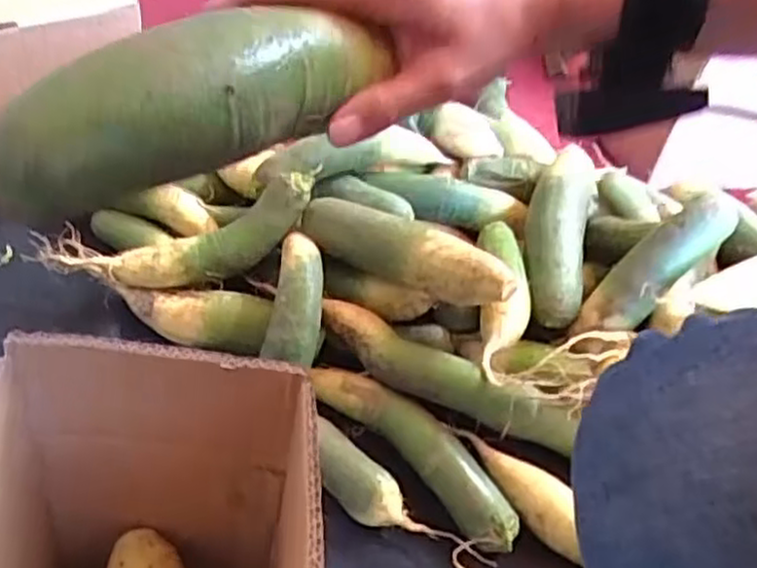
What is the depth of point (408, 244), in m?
0.703
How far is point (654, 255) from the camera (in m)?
0.691
